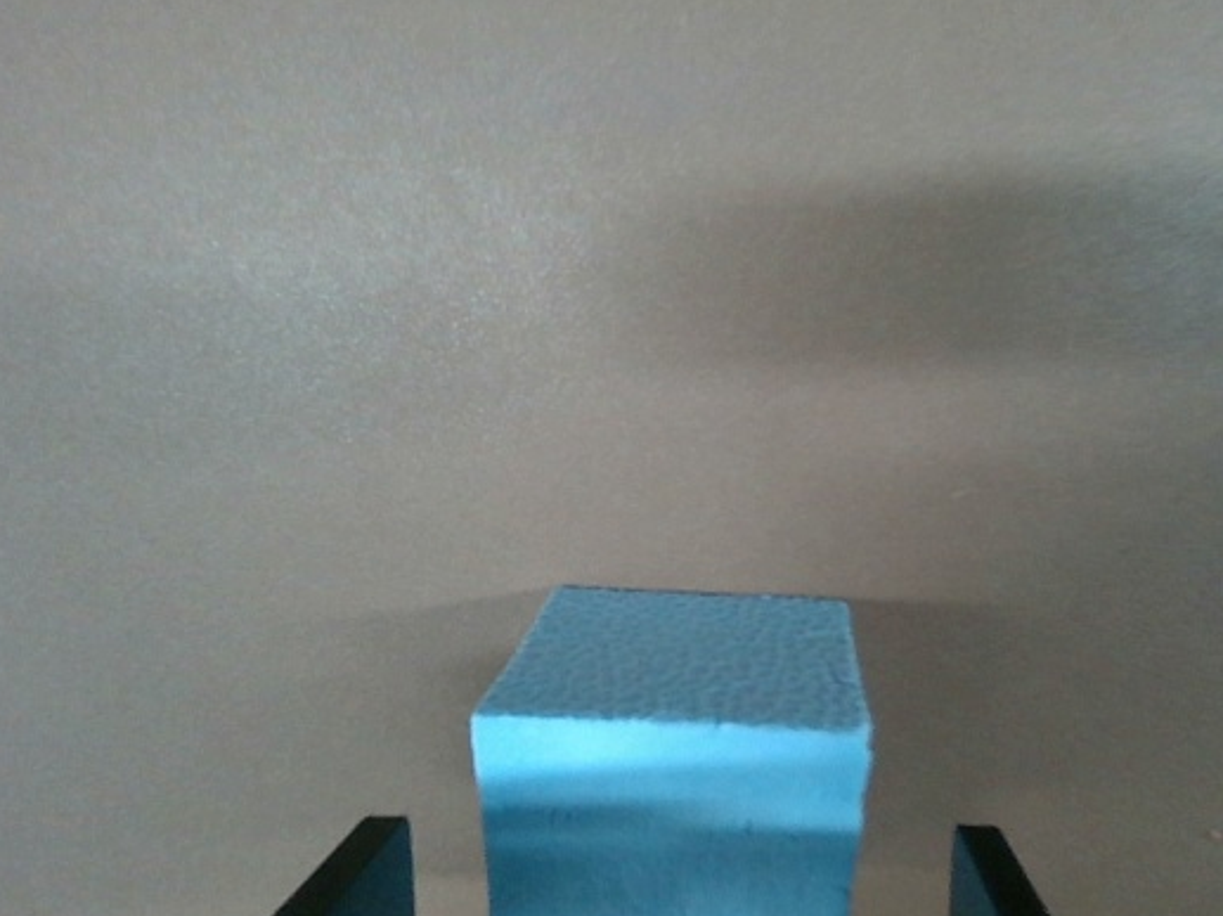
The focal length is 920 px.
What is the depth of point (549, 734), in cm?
12.6
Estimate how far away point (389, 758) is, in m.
0.194
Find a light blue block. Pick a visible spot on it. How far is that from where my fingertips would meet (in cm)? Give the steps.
Where the fingertips would meet: at (683, 877), depth ~ 16.4 cm
Light blue block: at (673, 855), depth ~ 13.1 cm
Ahead = object depth - fingertip depth = 13.1 - 16.4 = -3.3 cm
Right of the fingertips ~ 0.1 cm
Down from the fingertips ~ -1.6 cm
Total distance = sqrt(ahead**2 + right**2 + down**2) = sqrt((-3.3)**2 + 0.1**2 + (-1.6)**2) = 3.7 cm
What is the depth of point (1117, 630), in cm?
18.1
